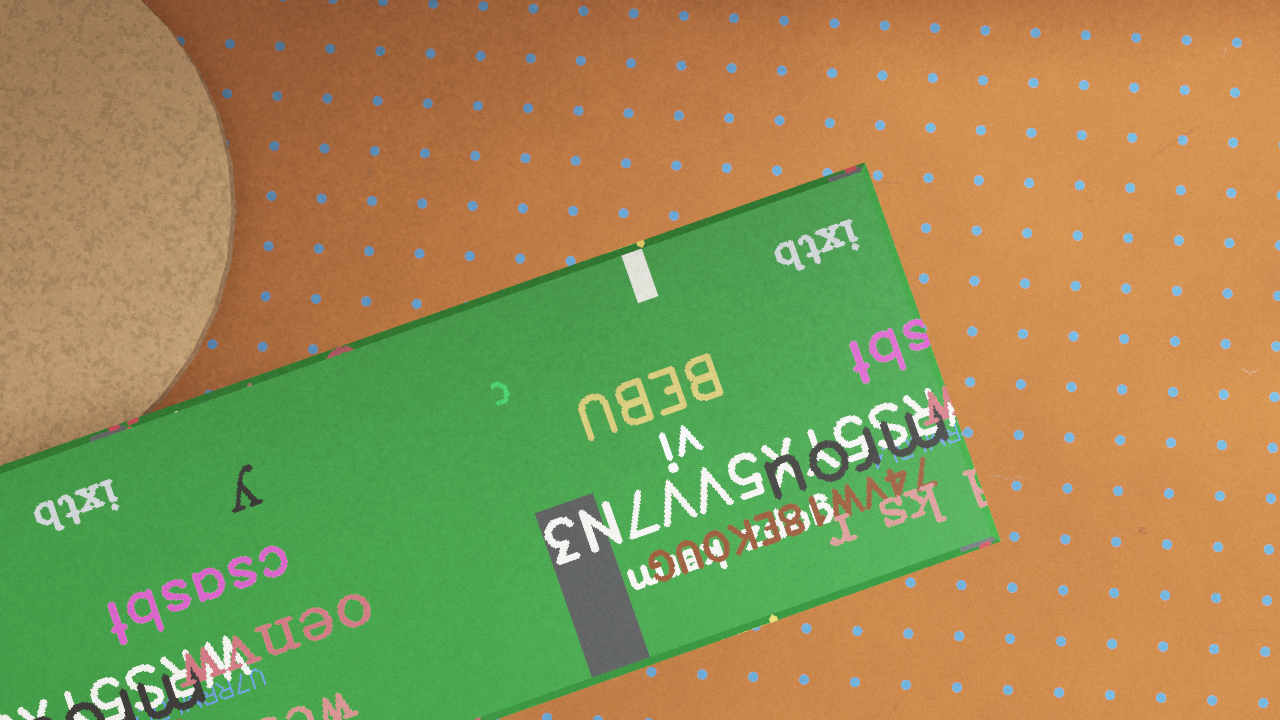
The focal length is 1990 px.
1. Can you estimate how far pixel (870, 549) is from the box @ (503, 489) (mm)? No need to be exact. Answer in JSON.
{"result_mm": 35}
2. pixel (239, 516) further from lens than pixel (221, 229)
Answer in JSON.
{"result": false}
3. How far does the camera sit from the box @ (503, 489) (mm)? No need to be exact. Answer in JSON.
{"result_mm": 186}
